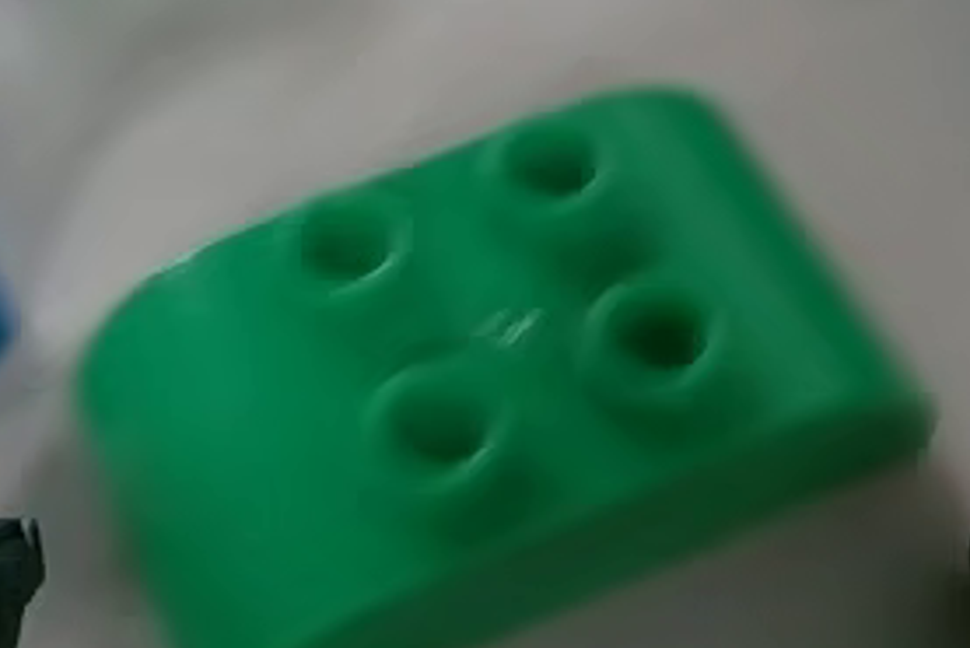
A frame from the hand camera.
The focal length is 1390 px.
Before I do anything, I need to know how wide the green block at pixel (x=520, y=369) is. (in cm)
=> The green block at pixel (x=520, y=369): about 3.2 cm.
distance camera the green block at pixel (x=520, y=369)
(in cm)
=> The green block at pixel (x=520, y=369) sits about 9.0 cm away.
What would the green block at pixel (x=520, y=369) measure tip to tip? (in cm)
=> 5.2 cm, roughly.
